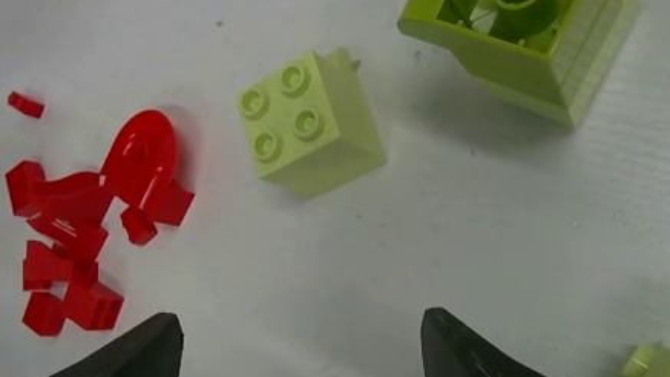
Input: With respect to the small red lego located at (23, 103), where is the yellow-green brick located at (313, 140) in depth from the camera: closer or farther?
A. closer
B. farther
Output: A
Input: Keeping the gripper fixed, which way in the image must the small red lego located at (23, 103) be moved to line up with it: left or right?
A. right
B. left
Output: A
Input: Horizontally in the photo, is the path from the small red lego located at (23, 103) to the yellow-green brick located at (313, 140) to the right or to the left?
A. left
B. right
Output: B
